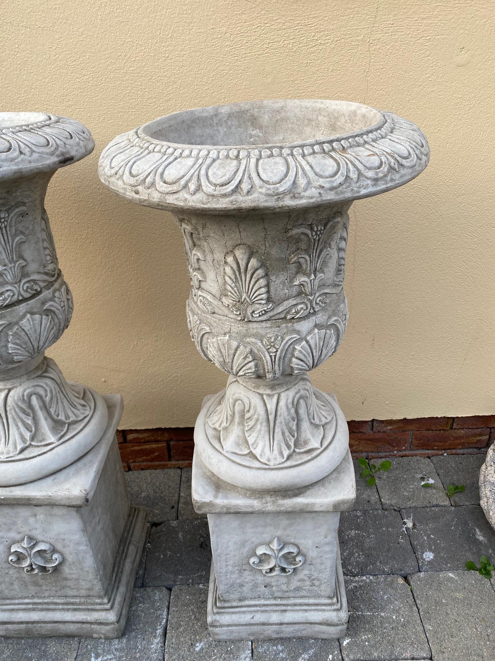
Between the stone urn seen at (269, 330) and the urn rim seen at (265, 157), the nearer to the camera turns out to be the urn rim.
Comparing the spot at (148, 367) with the spot at (11, 319), the object at greater depth is the spot at (148, 367).
The urn foot seen at (270, 433) lies at roughly forty-nine inches from the camera.
The nearer to the camera, of the spot at (344, 167) and the stepped pedestal base seen at (275, 556), is the spot at (344, 167).
The camera sees the spot at (270, 179) at a depth of thirty-six inches.
